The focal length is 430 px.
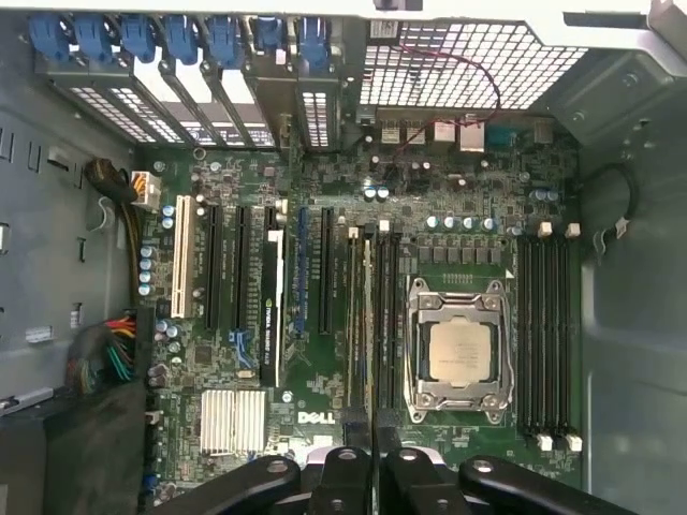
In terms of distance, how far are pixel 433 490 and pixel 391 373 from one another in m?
0.21

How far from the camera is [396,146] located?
12.06 inches

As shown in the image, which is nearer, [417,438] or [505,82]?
[505,82]

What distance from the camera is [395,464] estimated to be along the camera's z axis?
0.11m

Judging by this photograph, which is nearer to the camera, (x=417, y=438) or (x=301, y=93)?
(x=301, y=93)

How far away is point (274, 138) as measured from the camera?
0.29 metres

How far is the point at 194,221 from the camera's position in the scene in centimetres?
30.4

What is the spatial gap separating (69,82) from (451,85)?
0.677 feet

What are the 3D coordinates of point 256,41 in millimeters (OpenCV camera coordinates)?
(-41, -106, 201)

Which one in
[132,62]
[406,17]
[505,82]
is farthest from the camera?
[505,82]

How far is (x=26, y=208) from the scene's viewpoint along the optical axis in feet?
0.67

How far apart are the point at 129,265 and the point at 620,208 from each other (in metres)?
0.34

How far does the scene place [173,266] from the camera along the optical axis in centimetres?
30.7

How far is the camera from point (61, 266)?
233 mm

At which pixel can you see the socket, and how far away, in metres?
(459,355), 0.299 metres

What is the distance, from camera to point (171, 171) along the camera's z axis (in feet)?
1.03

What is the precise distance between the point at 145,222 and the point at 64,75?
0.12 m

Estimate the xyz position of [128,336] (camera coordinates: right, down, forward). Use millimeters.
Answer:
(-141, 48, 280)
